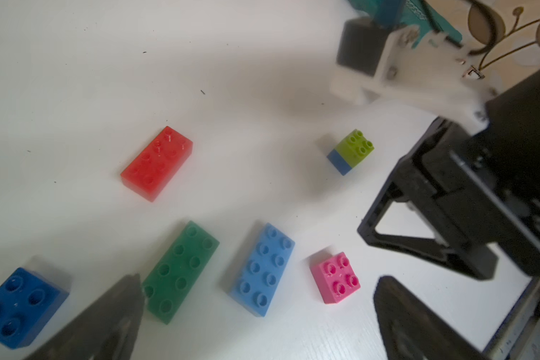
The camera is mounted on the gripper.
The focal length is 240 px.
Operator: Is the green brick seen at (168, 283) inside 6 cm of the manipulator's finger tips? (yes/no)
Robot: no
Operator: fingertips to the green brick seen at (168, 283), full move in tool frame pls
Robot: left 6.6 cm, then down 7.2 cm, then forward 5.4 cm
